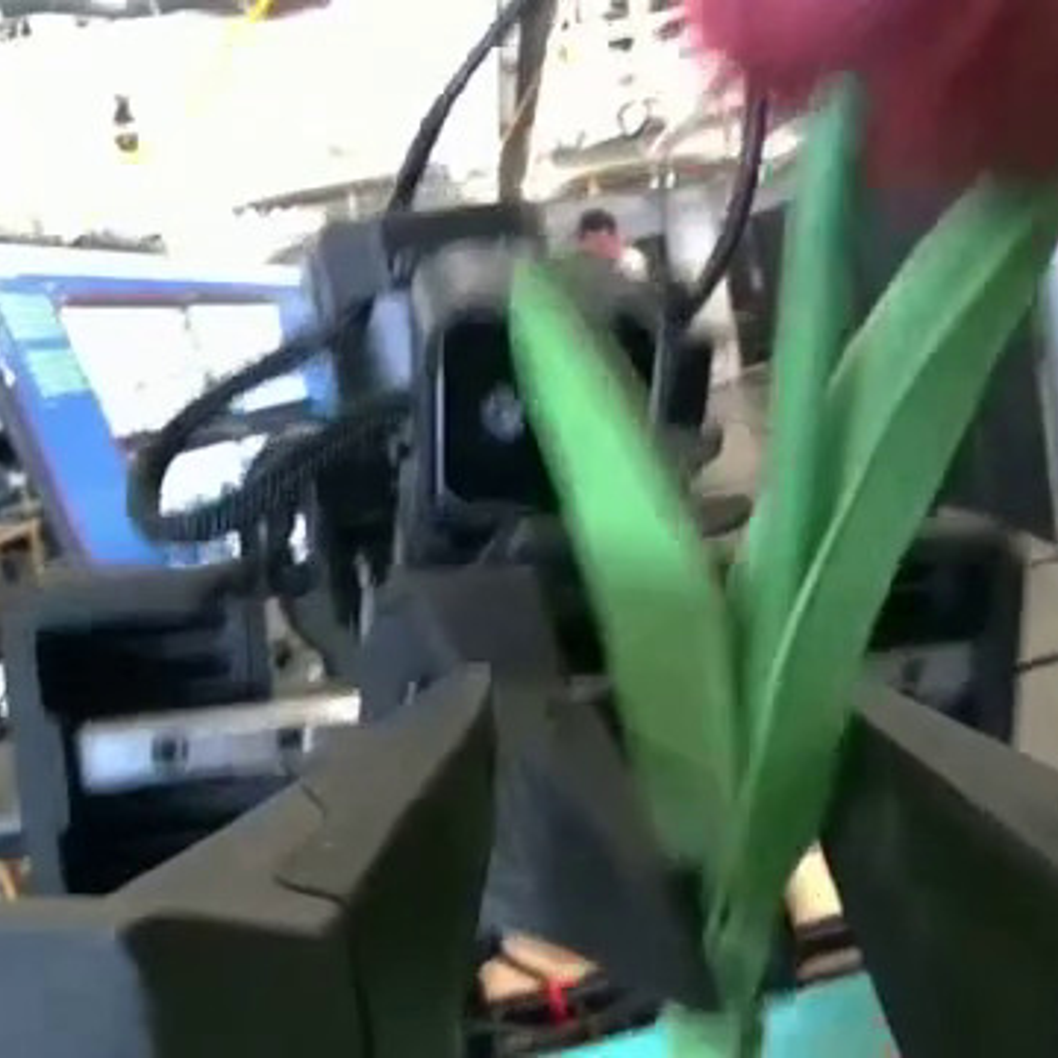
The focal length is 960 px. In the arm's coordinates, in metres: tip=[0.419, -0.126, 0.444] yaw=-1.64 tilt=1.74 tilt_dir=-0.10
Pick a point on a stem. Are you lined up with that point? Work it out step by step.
Stem: pixel (753, 853)
Spot straight below the gripper: (670, 778)
Gap right in the image ≈ 0.007 m
Gap up in the image ≈ -0.010 m
Image right, in the arm's axes = (cos(yaw), sin(yaw)) = (cos(-1.64), sin(-1.64)) = (-0.069, -0.998)
Image up, in the arm's axes = (-sin(yaw), cos(yaw)) = (0.998, -0.069)
Move = gap right · image right + gap up · image up = 0.007 · (-0.069, -0.998) + (-0.010) · (0.998, -0.069) = (-0.010, -0.006) m
Target = tip + move = (0.419, -0.126) + (-0.010, -0.006) = (0.409, -0.132) m
Distance to move = √((-0.010)² + (-0.006)²) = 0.012 m
Lined up (within 0.02 m)? 0.012 < 0.02, so yes
